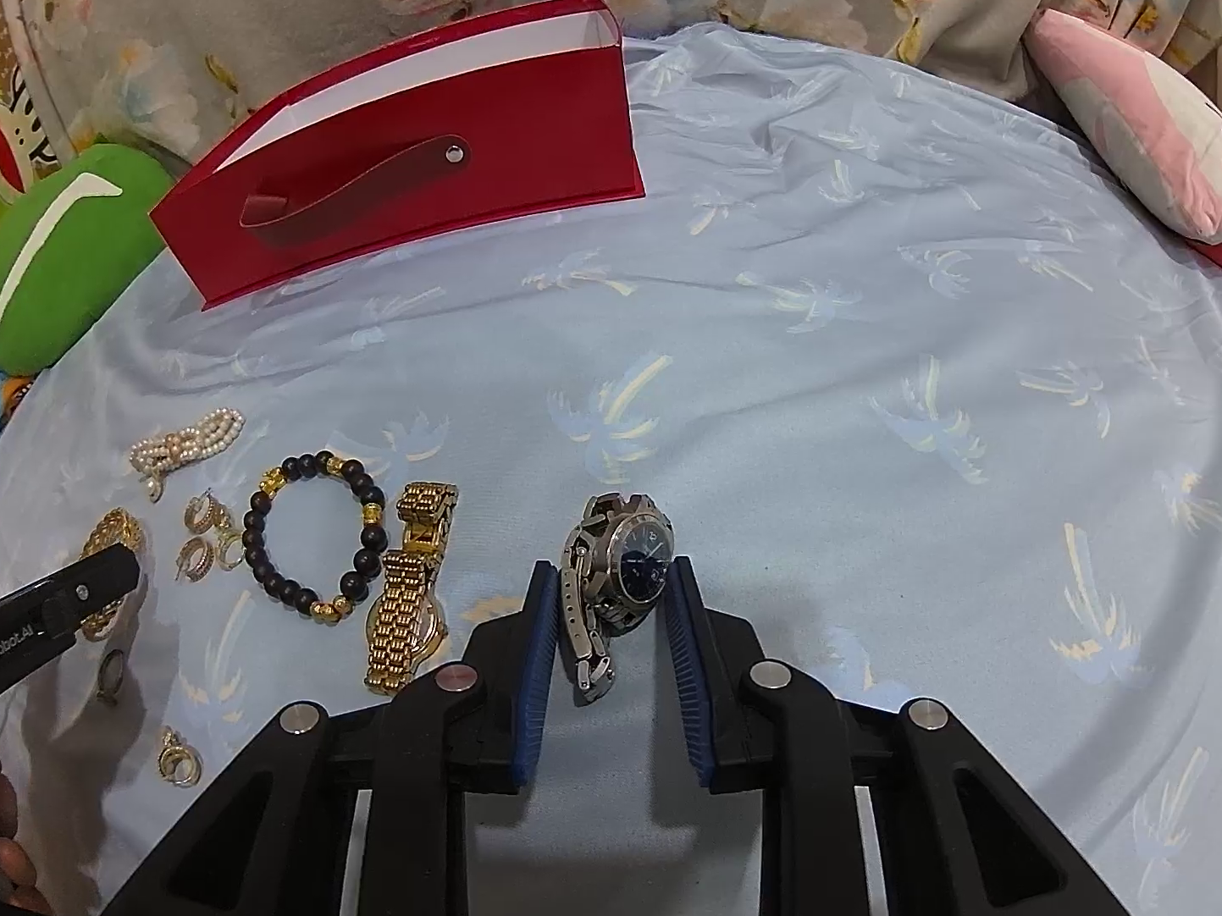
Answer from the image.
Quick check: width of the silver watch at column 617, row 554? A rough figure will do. 0.02 m
